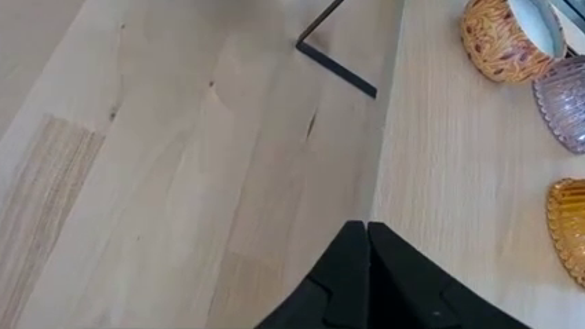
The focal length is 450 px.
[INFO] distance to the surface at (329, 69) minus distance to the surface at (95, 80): 10.7 cm.
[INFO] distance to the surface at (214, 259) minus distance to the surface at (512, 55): 5.6 cm.
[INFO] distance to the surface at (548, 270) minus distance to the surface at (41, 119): -4.2 cm.
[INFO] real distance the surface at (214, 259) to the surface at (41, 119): 12.9 cm.
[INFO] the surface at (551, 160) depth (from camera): 26.3 cm.
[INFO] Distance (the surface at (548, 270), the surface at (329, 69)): 24.4 cm.
